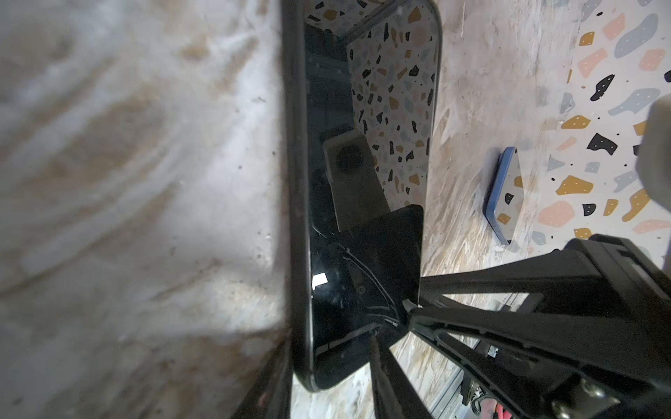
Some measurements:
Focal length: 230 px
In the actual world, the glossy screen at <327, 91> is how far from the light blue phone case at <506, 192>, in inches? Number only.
9.8
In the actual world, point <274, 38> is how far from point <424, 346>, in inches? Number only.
8.8
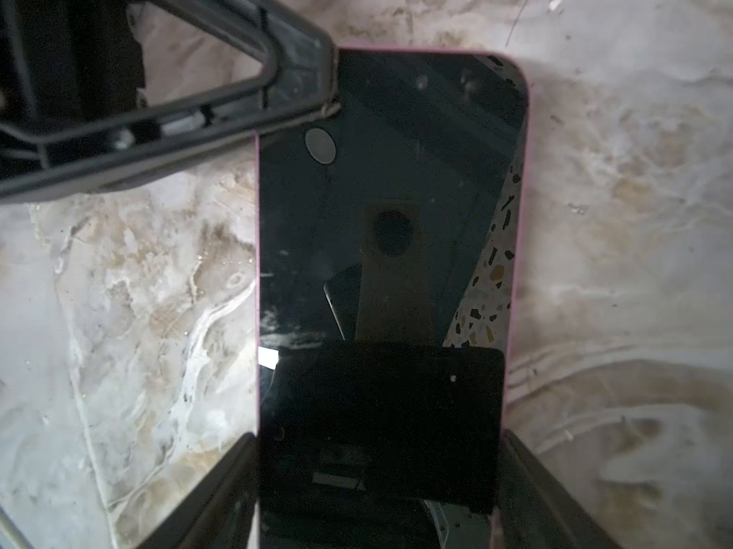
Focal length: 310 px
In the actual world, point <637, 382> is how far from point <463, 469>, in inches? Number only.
2.2
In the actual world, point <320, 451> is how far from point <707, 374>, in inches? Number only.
4.4
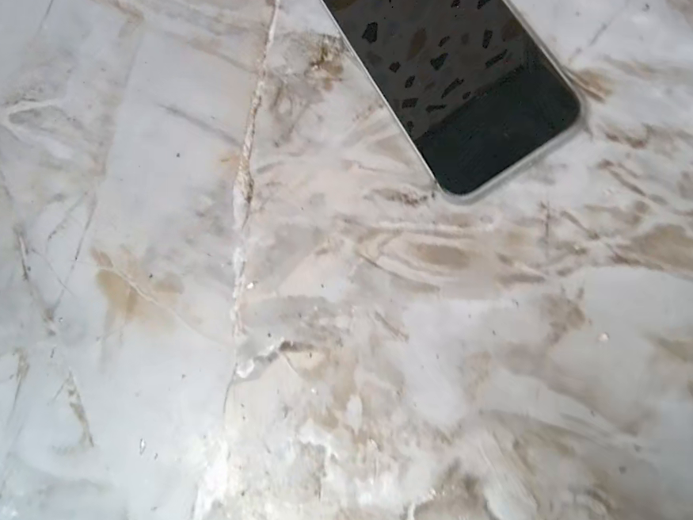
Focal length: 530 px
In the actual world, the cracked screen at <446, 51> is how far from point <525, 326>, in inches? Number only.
4.9
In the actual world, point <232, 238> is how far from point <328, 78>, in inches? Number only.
3.5
